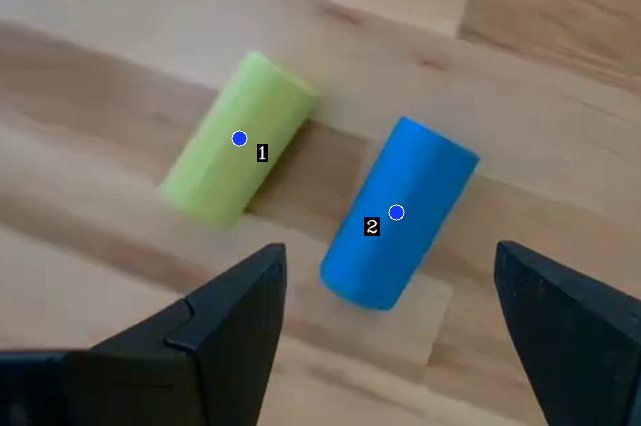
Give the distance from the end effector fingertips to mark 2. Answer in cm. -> around 3.6 cm
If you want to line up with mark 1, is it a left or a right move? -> left
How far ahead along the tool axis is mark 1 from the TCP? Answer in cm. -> around 5.0 cm
